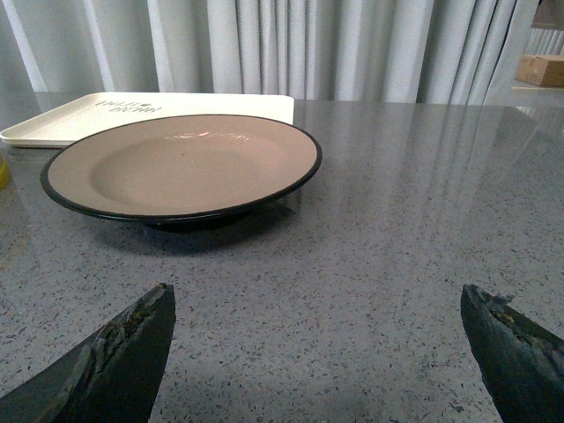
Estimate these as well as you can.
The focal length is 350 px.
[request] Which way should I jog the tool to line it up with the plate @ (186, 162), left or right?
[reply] I'm going with left.
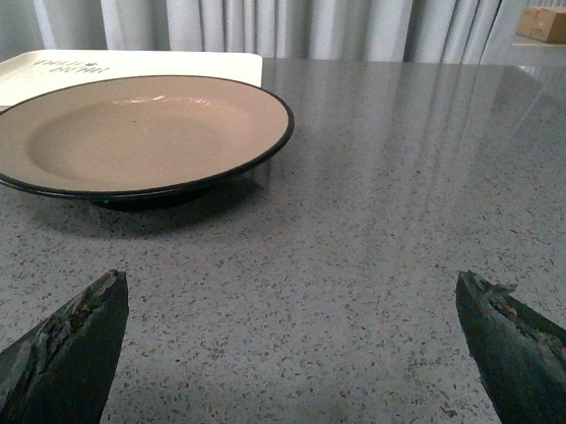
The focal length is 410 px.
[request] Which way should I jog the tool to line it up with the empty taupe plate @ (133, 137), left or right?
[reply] I'm going with left.
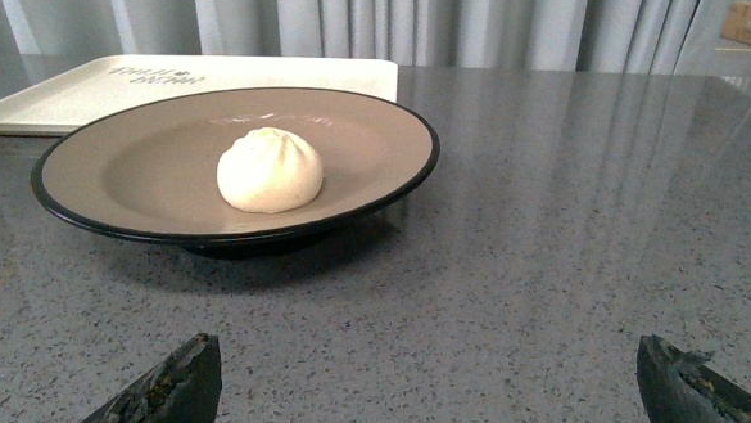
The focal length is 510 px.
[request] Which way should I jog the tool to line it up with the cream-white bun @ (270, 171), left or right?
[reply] I'm going with left.
